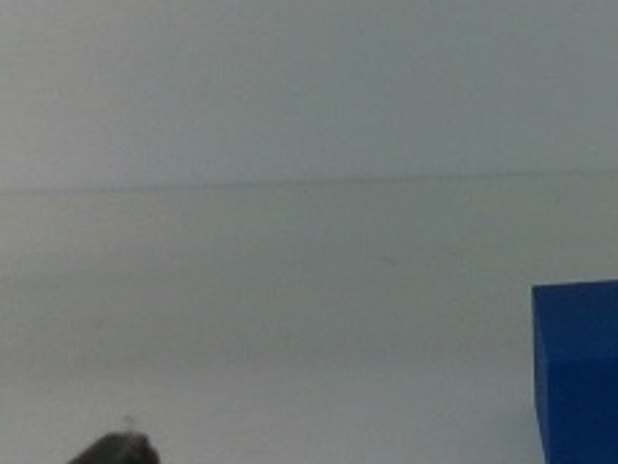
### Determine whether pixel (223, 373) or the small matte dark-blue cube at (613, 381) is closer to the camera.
The small matte dark-blue cube at (613, 381) is the nearer one.

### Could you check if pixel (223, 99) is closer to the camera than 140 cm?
Yes

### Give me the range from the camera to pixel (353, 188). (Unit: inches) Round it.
Approximately 26 in.

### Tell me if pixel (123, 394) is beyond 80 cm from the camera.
No

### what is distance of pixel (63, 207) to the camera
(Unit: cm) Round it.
Its depth is about 66 cm.

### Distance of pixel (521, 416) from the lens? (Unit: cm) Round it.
46 cm, roughly.

